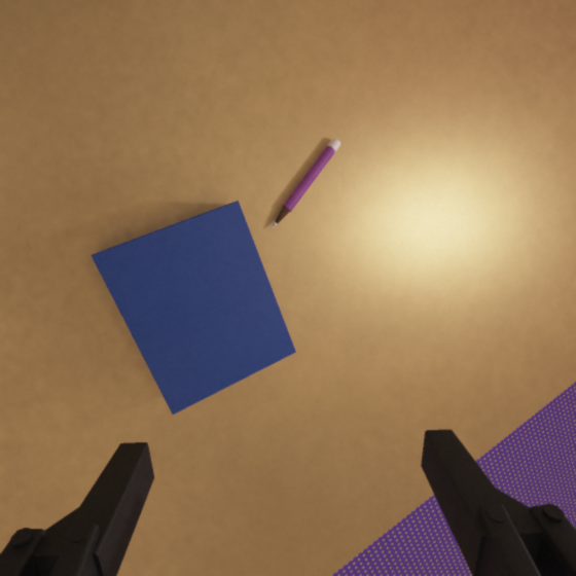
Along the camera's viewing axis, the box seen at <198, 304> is 36 cm out.
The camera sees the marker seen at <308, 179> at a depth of 43 cm.
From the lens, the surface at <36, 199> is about 35 cm away.
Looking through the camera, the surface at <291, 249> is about 44 cm away.
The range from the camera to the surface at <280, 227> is 44 cm.
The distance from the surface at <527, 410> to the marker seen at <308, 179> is 55 cm.
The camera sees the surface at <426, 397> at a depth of 55 cm.
